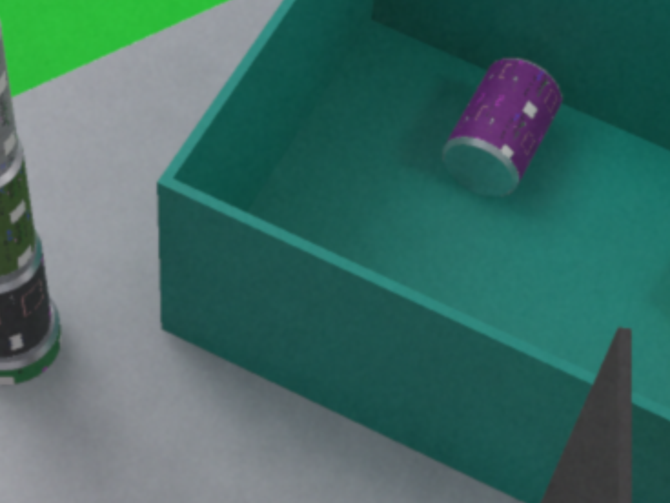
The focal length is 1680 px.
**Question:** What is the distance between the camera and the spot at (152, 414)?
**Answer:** 138 cm

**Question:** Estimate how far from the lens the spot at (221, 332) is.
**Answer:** 137 cm

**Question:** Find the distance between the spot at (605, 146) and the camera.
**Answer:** 155 cm

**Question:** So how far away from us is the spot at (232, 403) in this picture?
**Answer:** 139 cm

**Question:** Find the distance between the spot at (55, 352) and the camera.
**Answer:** 139 cm

